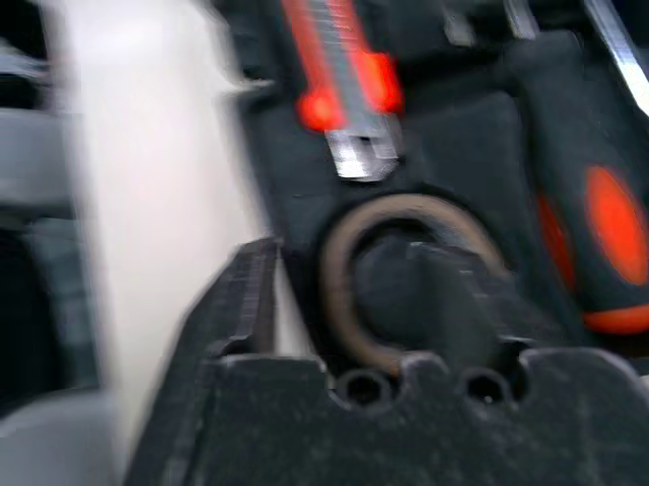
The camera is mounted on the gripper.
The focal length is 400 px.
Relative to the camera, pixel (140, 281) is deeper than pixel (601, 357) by 85 millimeters.
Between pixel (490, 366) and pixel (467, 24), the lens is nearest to pixel (490, 366).
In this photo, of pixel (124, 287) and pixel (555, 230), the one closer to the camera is pixel (555, 230).
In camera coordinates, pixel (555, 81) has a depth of 120 millimeters.
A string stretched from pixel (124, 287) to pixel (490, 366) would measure 129 millimeters.
